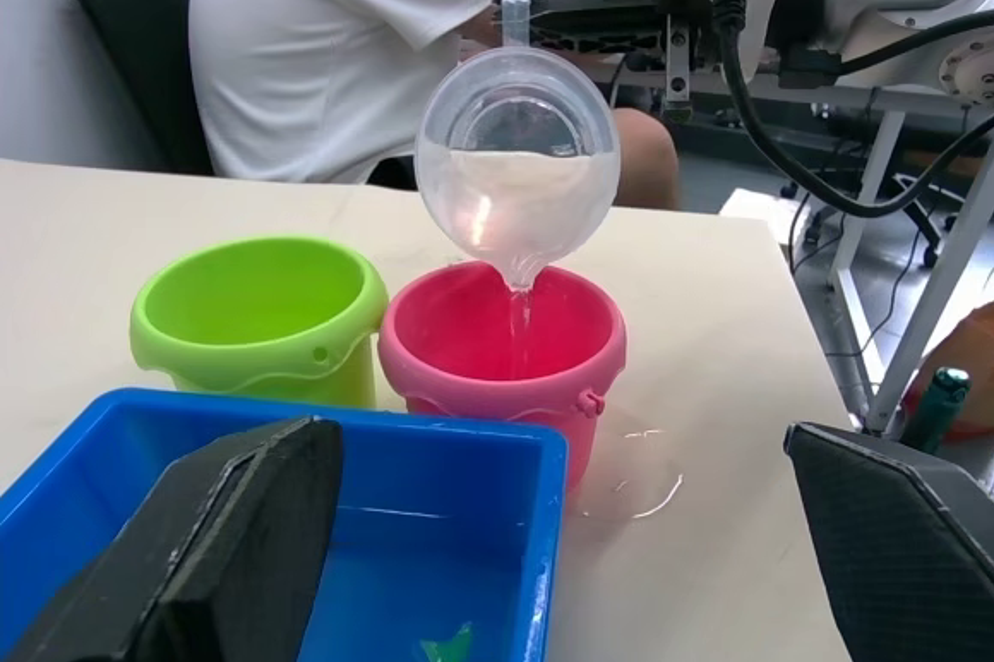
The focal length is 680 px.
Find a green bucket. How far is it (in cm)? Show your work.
Location: (287, 345)
Endpoints: (135, 303), (378, 327)
Span in pixels = √((378 − 135)² + (327 − 303)²) = 244 px
Real span ≈ 11.0 cm
Depth = focal length × real span ÷ span in pixels = 680 × 11.0 ÷ 244 = 30.7 cm
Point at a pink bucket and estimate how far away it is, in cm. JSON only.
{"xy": [448, 343], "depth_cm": 35.1}
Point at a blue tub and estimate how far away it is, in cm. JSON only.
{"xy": [448, 523], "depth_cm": 28.7}
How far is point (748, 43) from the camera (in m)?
0.284
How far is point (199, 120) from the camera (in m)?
0.945
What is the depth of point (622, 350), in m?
0.309
